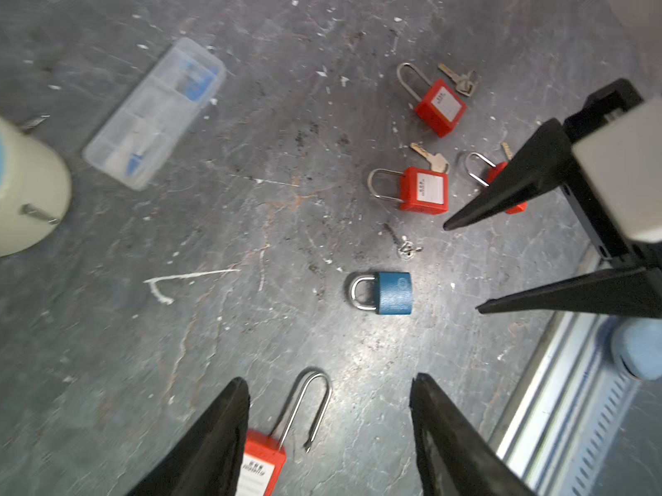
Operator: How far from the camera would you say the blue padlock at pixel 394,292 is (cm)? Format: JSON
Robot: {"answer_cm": 26.1}
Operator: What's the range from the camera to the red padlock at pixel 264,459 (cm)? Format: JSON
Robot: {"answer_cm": 21.2}
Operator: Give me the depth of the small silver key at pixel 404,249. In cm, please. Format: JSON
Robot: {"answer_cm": 28.6}
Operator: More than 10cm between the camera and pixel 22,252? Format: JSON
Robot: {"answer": true}
